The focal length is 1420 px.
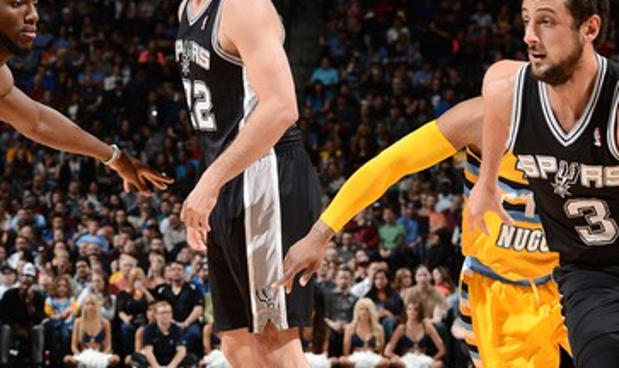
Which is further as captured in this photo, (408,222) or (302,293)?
(408,222)

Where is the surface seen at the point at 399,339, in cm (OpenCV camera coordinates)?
(92, 158, 1429)

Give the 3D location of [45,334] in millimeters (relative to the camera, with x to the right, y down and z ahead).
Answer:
(-2661, 1521, 14331)

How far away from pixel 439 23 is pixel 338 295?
9147 mm

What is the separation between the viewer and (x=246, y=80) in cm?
492

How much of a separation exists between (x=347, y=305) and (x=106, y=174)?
239 inches

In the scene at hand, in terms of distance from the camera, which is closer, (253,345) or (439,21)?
(253,345)

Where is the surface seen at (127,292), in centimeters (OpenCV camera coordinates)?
(-183, 109, 1426)

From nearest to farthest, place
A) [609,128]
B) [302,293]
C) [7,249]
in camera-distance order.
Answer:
[609,128], [302,293], [7,249]

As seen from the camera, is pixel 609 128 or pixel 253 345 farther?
pixel 253 345

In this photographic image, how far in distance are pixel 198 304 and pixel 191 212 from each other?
32.4 ft

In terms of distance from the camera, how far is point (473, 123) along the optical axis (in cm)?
497

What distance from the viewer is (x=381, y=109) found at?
20.8 metres

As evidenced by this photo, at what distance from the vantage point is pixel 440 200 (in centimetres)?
1786

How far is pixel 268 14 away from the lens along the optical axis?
4.87 m

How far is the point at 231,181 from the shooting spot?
4.94m

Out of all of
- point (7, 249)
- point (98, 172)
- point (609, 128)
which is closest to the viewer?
point (609, 128)

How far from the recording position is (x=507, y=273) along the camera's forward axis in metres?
5.20

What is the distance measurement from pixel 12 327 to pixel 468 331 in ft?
31.4

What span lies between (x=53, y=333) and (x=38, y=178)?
550 centimetres

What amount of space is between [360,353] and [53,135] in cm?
924

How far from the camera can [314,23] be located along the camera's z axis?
2460 cm

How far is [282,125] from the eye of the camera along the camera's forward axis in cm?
470
